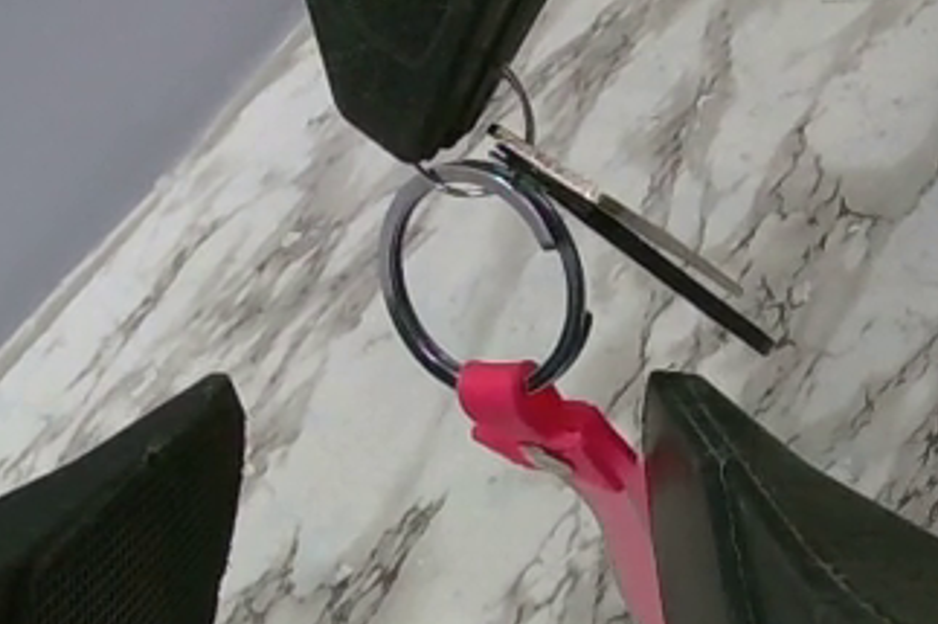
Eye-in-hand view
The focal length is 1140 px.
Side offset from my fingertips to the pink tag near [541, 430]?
13 millimeters to the right
